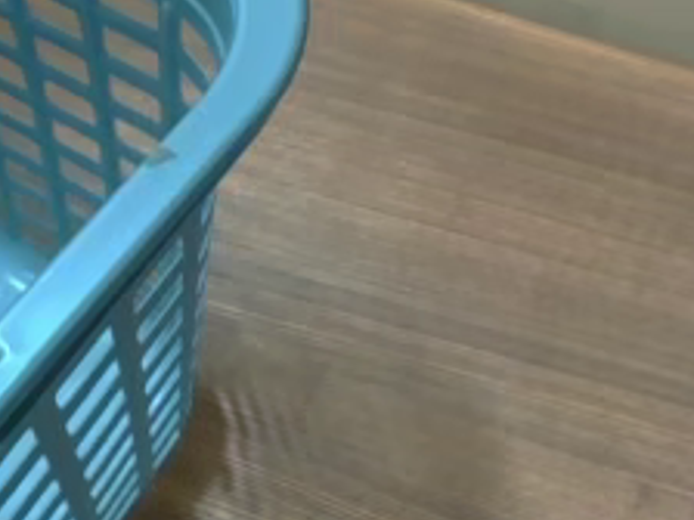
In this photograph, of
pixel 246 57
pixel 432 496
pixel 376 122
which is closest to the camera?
pixel 246 57

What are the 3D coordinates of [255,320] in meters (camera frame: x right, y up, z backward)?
(-0.049, -0.032, -0.537)

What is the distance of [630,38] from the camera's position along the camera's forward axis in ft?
2.187

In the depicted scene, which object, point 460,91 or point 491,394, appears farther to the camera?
point 460,91

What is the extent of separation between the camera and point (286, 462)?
495 millimetres

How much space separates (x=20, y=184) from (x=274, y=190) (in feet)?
0.540

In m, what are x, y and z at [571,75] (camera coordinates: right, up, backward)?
(0.141, 0.116, -0.641)

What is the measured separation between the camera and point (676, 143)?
2.020 feet

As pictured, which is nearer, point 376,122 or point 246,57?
point 246,57

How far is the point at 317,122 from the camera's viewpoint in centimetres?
61.1

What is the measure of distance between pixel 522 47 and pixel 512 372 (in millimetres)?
233

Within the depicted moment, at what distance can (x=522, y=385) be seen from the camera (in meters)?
0.524

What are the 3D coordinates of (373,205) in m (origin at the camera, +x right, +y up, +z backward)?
(0.015, 0.031, -0.579)

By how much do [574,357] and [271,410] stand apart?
0.532ft

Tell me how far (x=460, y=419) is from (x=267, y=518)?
109 millimetres

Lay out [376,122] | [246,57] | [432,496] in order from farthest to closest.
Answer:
[376,122], [432,496], [246,57]

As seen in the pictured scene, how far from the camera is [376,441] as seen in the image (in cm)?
50.4

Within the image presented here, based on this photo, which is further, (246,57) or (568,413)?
(568,413)

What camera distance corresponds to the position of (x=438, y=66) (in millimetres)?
639

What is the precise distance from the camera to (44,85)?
391mm

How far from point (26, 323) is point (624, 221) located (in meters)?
0.437

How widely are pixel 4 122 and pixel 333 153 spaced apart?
22.2 cm

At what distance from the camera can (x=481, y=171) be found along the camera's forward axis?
597 mm
